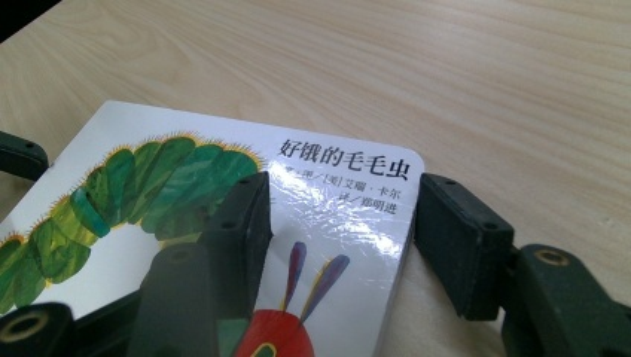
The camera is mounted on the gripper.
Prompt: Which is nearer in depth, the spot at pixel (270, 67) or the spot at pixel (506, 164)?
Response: spot at pixel (506, 164)

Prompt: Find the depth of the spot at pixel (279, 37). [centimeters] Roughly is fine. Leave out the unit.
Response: 19

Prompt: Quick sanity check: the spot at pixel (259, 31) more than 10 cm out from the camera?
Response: Yes.

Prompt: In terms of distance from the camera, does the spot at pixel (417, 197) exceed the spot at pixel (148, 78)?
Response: No.

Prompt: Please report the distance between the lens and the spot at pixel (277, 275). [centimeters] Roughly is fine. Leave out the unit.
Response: 9

